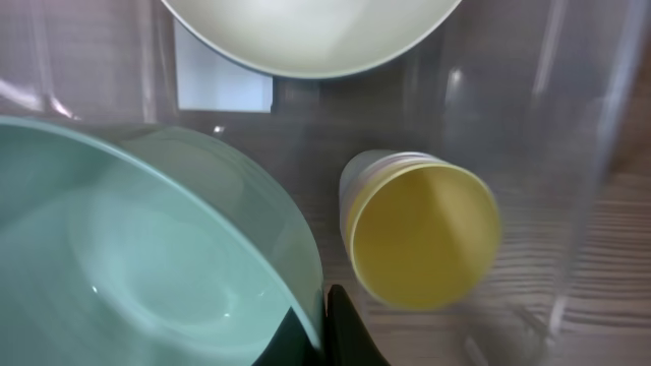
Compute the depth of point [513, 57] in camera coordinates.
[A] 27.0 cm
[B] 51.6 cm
[A] 27.0 cm

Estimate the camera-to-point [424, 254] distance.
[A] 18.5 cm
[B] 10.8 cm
[A] 18.5 cm

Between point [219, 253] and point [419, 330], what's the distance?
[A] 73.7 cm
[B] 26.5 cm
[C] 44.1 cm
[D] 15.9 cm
[B] 26.5 cm

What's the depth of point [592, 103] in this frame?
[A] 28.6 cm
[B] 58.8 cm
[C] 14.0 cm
[A] 28.6 cm

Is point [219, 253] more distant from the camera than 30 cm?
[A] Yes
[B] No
[B] No

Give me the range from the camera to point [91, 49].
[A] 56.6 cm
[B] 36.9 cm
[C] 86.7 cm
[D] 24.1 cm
[D] 24.1 cm

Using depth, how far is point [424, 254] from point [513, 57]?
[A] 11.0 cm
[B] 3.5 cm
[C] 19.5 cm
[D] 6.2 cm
[C] 19.5 cm

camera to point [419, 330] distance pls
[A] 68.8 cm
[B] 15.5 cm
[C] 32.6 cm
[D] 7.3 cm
[C] 32.6 cm

